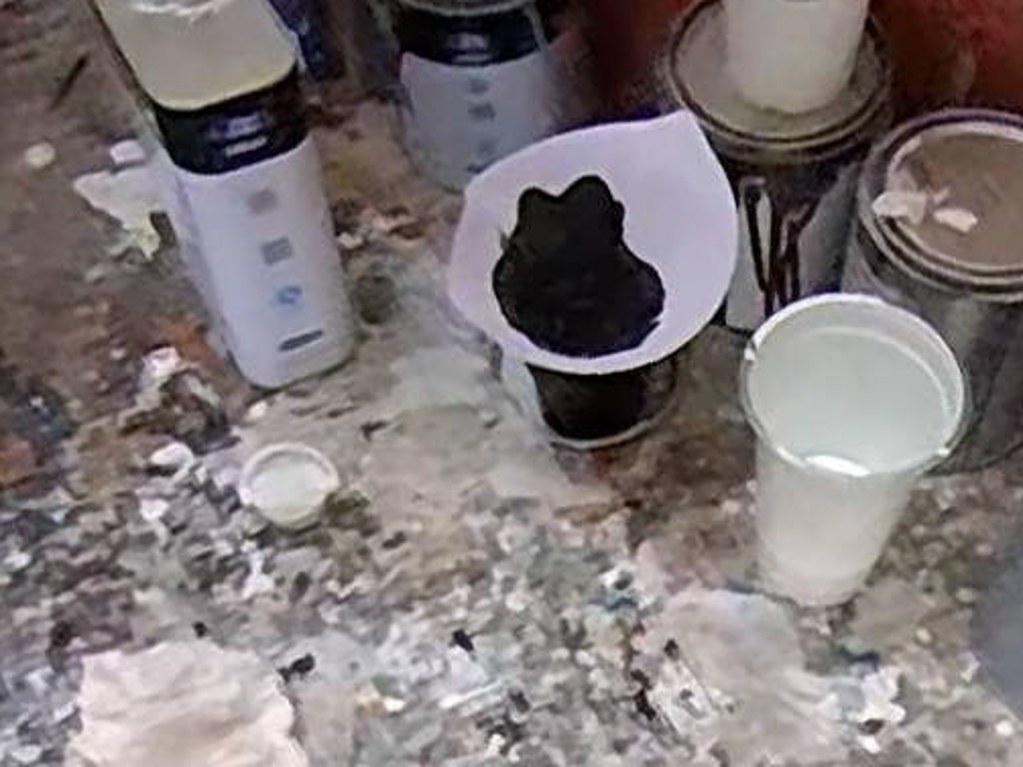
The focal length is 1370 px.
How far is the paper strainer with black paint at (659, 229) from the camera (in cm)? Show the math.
Opposite edges: (451, 243), (739, 243)
True size ≈ 12.4 cm
Apparent size = 739 − 451 = 288 px
Depth = focal length × true size / apparent size = 1370 × 12.4 / 288 = 59.0 cm
